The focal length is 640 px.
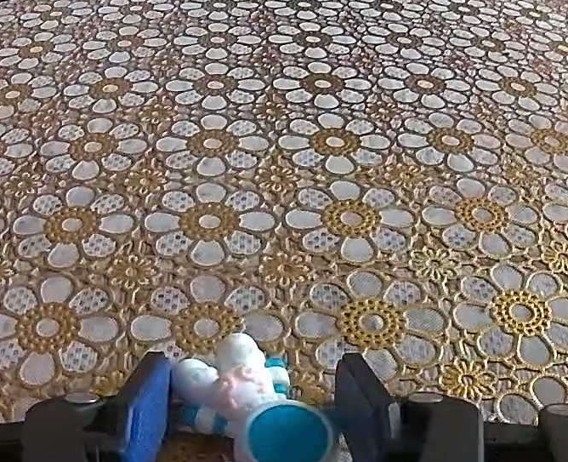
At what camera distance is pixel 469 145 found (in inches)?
10.19

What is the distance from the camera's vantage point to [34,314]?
0.187m

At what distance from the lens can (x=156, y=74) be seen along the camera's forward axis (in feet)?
0.963

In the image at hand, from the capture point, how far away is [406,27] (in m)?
0.337

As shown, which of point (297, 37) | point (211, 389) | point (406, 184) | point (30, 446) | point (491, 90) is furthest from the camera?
point (297, 37)

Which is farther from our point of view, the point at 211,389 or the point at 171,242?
the point at 171,242

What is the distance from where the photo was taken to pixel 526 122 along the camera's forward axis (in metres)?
0.273

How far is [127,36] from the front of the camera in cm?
32.2

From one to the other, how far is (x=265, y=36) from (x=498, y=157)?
0.140m

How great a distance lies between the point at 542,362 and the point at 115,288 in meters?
0.135

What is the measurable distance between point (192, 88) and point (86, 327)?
13.7 cm

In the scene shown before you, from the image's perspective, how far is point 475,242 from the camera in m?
0.216

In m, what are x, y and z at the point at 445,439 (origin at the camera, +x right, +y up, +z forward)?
(0.025, -0.032, 0.093)

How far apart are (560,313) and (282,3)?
243 millimetres

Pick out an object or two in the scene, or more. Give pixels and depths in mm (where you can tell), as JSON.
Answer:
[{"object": "keyring", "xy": [290, 441]}, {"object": "flower-patterned tablecloth", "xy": [260, 126], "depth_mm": 262}]

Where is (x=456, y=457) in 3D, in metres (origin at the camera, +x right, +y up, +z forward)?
(0.025, -0.033, 0.086)

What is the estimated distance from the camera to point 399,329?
188mm

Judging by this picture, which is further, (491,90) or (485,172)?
(491,90)
